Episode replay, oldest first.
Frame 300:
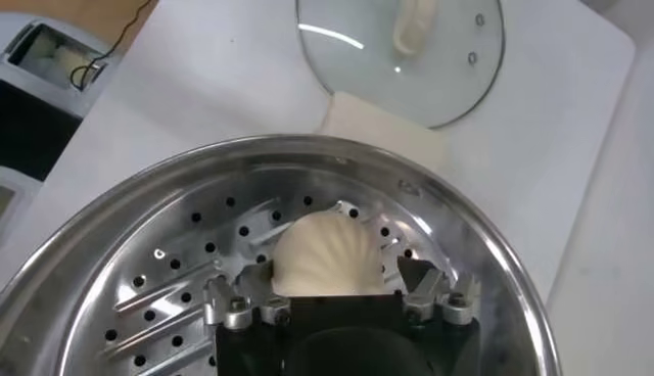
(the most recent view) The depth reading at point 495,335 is 21.2 cm.
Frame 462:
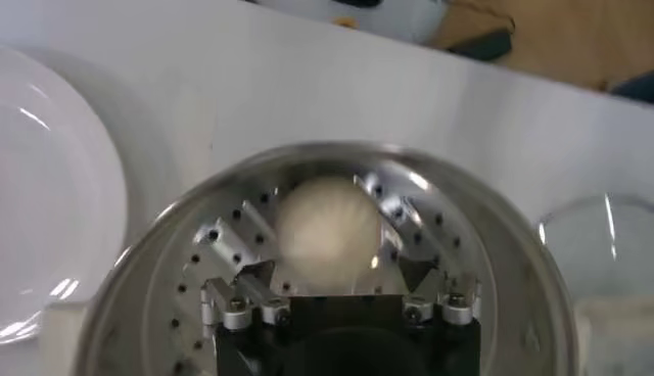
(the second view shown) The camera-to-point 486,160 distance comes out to 41.4 cm.
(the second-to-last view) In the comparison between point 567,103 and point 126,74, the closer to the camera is point 126,74.
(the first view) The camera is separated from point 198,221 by 22.0 cm.
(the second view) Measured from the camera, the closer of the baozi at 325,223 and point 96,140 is the baozi at 325,223.
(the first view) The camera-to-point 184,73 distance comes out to 37.3 cm.
